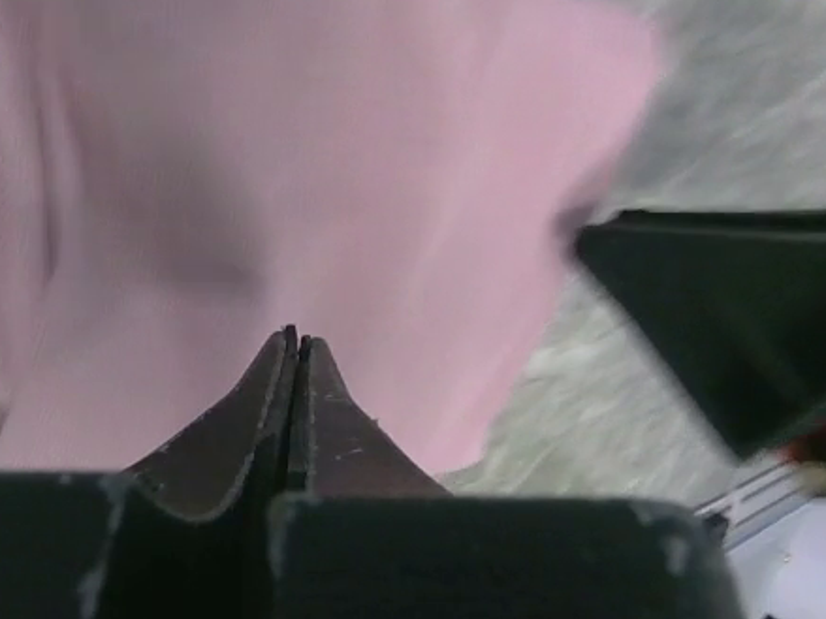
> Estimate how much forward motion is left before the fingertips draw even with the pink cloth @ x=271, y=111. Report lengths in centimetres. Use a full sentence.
The forward offset of the pink cloth @ x=271, y=111 from the gripper's fingertips along the tool axis is 7.9 cm.
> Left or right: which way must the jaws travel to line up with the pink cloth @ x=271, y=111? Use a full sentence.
Relative to the end effector, the pink cloth @ x=271, y=111 falls on the left.
